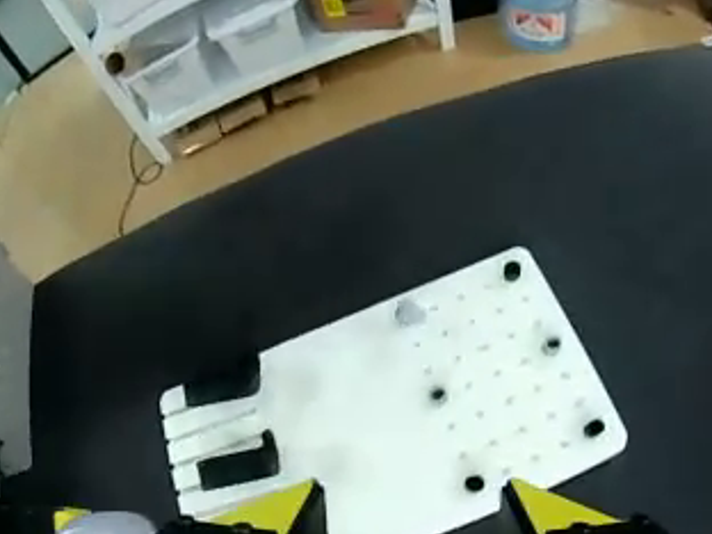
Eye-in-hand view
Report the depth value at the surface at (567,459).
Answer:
around 25.1 cm
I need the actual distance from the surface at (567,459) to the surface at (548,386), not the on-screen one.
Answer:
around 4.8 cm
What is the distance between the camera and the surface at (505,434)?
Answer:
around 27.0 cm
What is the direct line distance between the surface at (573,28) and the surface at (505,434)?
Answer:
around 167.4 cm
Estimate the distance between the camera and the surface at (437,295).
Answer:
around 33.0 cm
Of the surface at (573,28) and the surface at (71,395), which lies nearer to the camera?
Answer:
the surface at (71,395)
